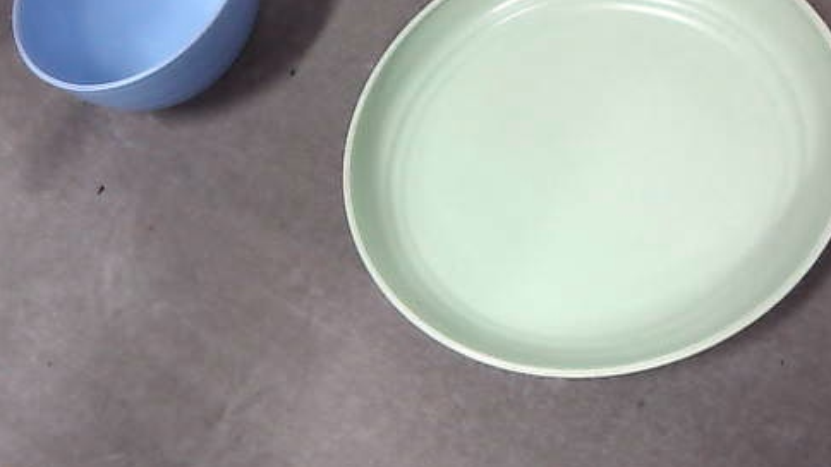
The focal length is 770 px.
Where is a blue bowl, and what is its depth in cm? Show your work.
Position in the image: (133, 4)
Endpoints: (14, 12), (256, 12)
Span in the image = 256 − 14 = 242 px
Physical span ≈ 12.7 cm
Depth = focal length × physical span ÷ span in the image = 770 × 12.7 ÷ 242 = 40.4 cm
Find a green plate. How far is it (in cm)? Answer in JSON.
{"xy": [603, 145], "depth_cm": 33.9}
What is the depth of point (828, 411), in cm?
28.2
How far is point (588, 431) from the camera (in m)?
0.307
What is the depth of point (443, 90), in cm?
36.5
